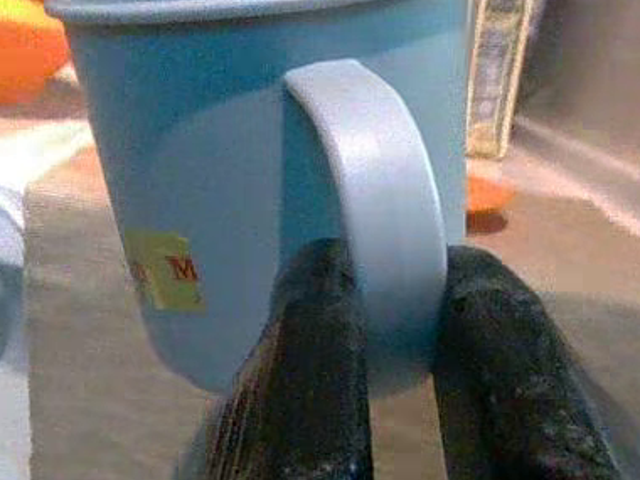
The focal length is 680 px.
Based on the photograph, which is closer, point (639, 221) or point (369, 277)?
point (369, 277)

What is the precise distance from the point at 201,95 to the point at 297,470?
0.07m

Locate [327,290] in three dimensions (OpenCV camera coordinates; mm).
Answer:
(1, 6, 81)

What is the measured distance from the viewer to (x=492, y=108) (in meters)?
0.59

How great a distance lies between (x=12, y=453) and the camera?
1.049 feet

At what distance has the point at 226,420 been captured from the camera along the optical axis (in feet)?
0.22

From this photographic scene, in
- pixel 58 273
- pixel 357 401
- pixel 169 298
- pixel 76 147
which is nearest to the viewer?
pixel 357 401

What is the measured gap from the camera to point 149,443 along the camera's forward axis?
30.4cm

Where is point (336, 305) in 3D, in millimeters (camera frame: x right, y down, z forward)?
(2, 7, 77)

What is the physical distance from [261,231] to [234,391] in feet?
0.15

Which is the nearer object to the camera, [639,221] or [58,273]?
[58,273]

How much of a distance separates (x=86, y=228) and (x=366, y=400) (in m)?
0.22

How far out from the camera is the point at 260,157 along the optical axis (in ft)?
0.35

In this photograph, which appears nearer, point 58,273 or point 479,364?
point 479,364

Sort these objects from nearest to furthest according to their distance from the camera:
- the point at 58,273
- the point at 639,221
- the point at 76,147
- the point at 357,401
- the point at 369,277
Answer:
the point at 357,401
the point at 369,277
the point at 58,273
the point at 76,147
the point at 639,221

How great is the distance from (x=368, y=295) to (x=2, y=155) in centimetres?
26.7

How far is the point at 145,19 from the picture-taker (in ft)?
0.33

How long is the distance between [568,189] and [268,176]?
46.7 cm

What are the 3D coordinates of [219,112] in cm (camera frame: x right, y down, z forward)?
(-1.5, -2.0, 10.5)

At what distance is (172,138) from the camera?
0.11m

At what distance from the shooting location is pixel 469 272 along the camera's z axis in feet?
0.29

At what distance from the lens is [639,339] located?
0.27 m
